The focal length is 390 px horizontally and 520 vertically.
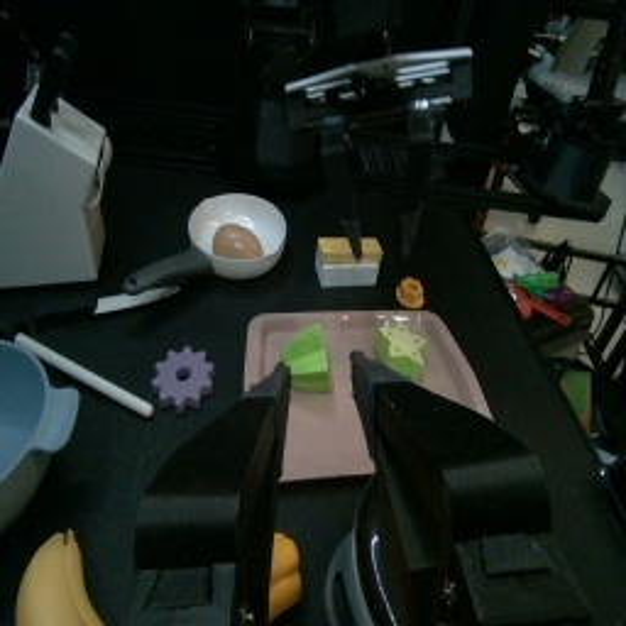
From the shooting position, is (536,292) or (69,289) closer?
(69,289)

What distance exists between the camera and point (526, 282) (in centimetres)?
82.3

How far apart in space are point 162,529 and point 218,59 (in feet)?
2.35

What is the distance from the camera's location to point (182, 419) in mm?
321

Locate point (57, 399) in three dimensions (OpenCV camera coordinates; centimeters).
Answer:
(-17.2, 4.2, 25.4)

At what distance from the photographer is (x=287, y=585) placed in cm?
22.8

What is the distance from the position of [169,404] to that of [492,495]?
30.0 cm

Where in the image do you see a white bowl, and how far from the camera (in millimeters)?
(235, 235), 431 millimeters

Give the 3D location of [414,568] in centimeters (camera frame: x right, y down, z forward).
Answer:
(2.6, 5.0, 10.0)

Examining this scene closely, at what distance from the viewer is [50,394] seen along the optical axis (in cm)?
25.5

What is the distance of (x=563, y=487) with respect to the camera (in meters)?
0.33

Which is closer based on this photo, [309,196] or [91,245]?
[91,245]

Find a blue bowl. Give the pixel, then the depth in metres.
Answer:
(20,421), 0.285 metres

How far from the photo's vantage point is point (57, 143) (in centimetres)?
33.6

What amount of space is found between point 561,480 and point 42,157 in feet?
1.66

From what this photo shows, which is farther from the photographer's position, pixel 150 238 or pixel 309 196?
pixel 309 196

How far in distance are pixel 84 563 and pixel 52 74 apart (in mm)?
293

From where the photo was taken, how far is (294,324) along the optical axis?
40.1 cm

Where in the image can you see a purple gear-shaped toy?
(182,375)

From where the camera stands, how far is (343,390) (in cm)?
36.0
